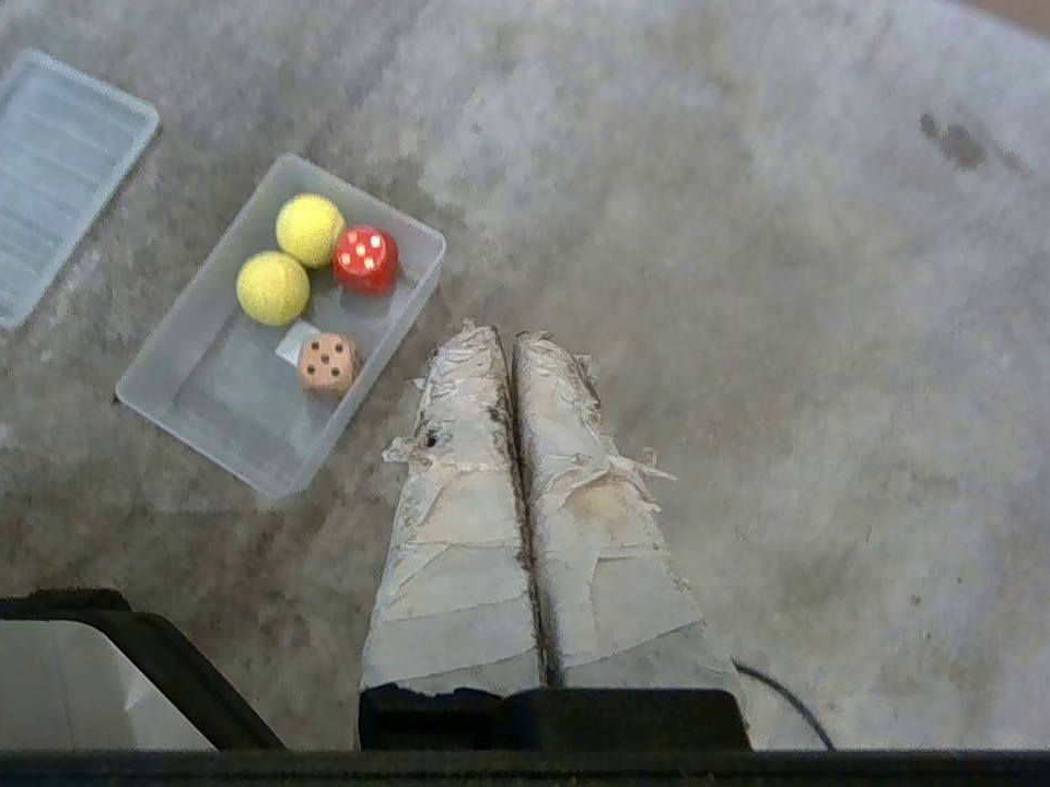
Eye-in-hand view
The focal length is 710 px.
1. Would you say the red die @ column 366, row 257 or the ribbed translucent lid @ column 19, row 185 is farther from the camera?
That's the ribbed translucent lid.
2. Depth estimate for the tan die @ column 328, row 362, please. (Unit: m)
Approximately 0.617 metres.
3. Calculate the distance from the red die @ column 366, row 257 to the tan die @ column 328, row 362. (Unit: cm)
About 10.2 centimetres, straight-line.
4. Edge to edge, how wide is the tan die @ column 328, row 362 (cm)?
roughly 5.3 centimetres
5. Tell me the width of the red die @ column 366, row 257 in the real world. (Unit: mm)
61 millimetres or so.
